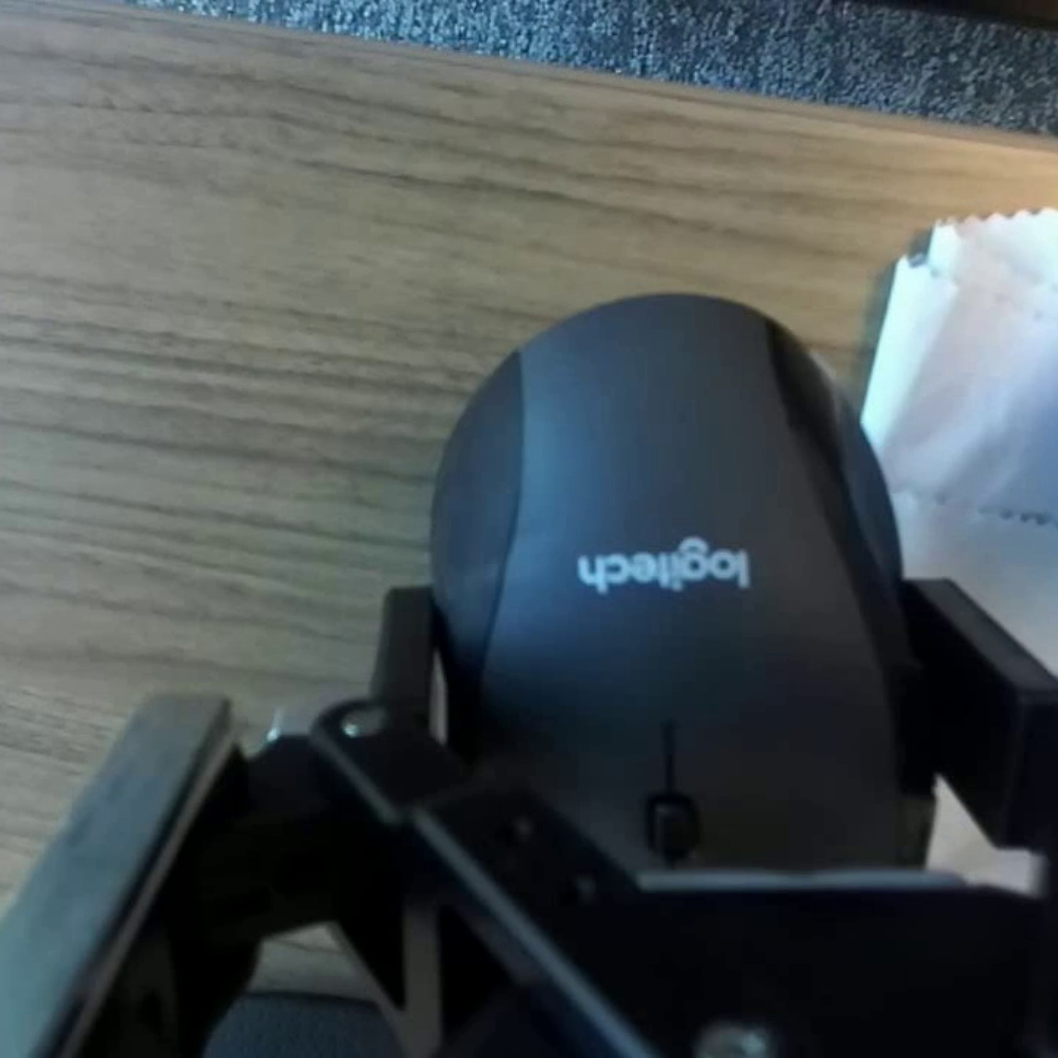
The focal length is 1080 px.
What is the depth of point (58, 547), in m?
0.231
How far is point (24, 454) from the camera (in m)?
0.228
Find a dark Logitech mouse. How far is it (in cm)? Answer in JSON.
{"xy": [669, 553], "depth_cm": 12.8}
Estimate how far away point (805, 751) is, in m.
0.125
